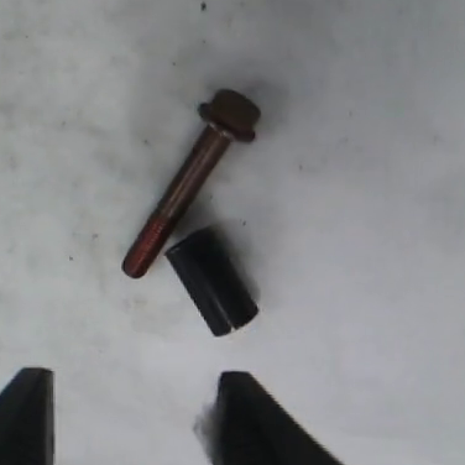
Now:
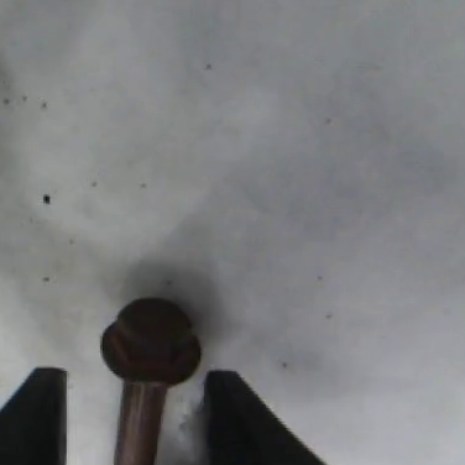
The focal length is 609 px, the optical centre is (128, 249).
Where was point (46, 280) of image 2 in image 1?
[173, 64]
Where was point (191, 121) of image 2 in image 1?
out of view
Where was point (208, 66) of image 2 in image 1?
out of view
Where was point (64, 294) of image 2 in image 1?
[178, 81]
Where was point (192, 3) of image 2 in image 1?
out of view
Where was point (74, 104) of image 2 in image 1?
out of view
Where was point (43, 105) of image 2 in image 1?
out of view
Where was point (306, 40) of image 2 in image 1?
out of view
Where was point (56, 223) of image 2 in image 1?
[197, 28]
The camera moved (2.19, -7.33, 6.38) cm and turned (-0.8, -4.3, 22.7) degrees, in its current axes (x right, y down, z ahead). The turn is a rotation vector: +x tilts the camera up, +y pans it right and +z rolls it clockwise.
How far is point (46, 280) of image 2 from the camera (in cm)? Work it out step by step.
Match in image 1: (173, 64)
Lens distortion: small
Without the rotation = (173, 64) rotated by (0.8, 4.3, -22.7) degrees = (141, 42)
Disparity in y = 42 - 280 = -238 px
Pixels from centre = 42 - 249 = -207 px
Depth = (focal length * move down - pixels from centre * move ahead) / disparity = (609 * (-7.33) - (-207) * 6.38) / (-238) = (-4463.97 - (-1320.66)) / (-238) = -3143.31 / (-238) = 13.2 cm
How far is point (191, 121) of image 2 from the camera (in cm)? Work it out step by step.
Match in image 1: out of view, so can't triangulate
Estimated depth ≈ 11.1 cm
